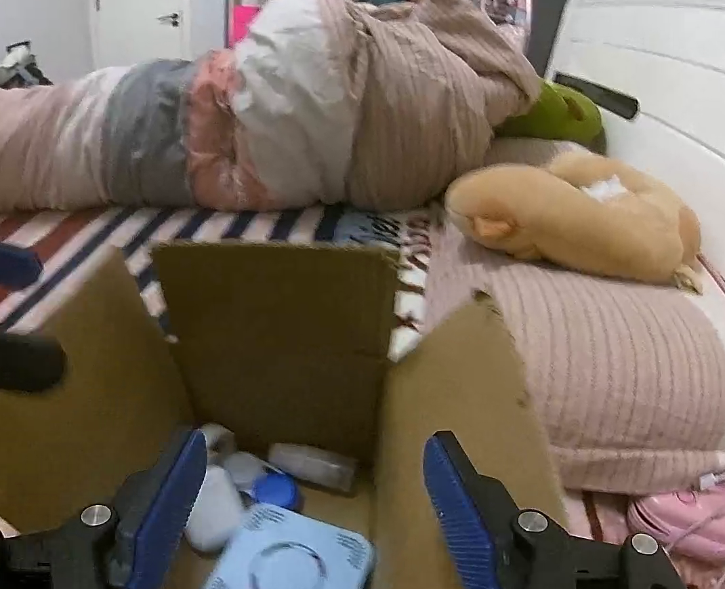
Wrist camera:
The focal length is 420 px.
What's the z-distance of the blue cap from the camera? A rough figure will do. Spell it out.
Ten inches.
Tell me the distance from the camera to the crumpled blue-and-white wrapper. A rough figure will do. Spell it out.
Not found.
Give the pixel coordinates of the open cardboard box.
(282,314)
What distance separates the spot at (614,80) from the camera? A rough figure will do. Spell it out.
Thirty inches.
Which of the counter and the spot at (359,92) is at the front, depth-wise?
No counter in this image.
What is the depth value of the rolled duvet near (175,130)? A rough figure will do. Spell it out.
Twenty-one inches.
